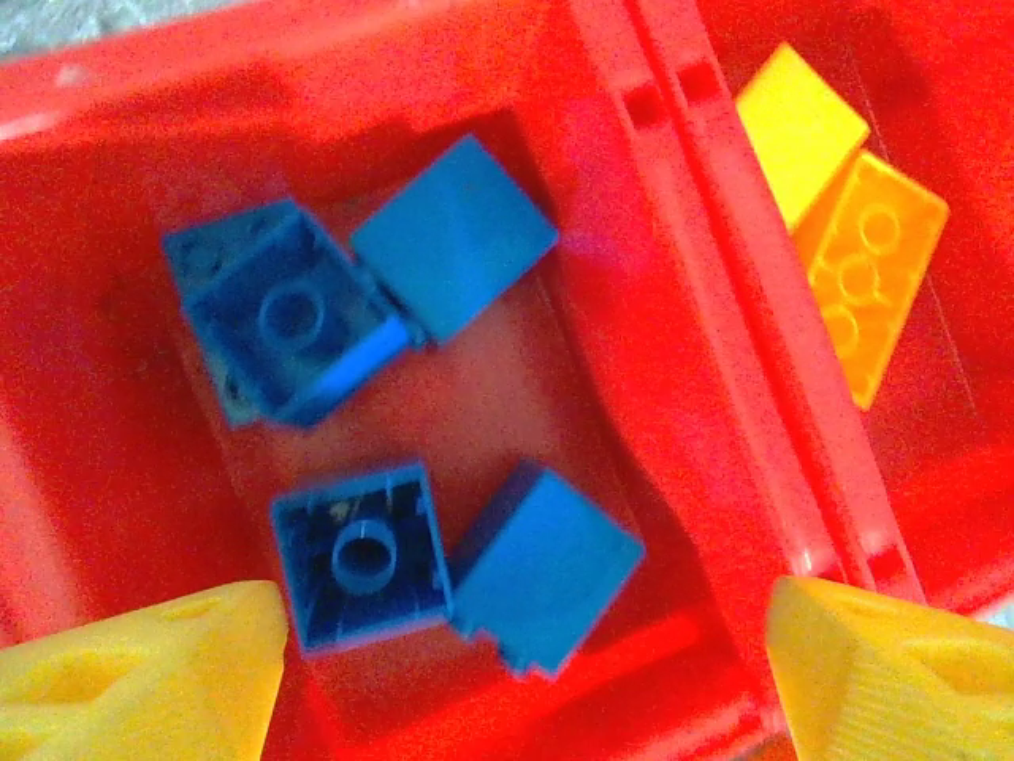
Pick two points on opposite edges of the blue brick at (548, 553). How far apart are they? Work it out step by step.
Actual size ≈ 3.7 cm
Edges: (489, 633), (588, 501)
Size in the image = √((588 − 489)² + (633 − 501)²) = 165 px
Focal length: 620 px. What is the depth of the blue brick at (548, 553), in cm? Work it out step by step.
Depth = focal length × actual size ÷ size in the image = 620 × 3.7 ÷ 165 = 13.9 cm
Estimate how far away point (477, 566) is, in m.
0.140
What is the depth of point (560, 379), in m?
0.176
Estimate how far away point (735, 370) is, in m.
0.106
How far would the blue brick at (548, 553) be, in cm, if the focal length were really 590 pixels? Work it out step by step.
Depth = focal length × actual size ÷ size in the image = 590 × 3.7 ÷ 165 = 13.2 cm
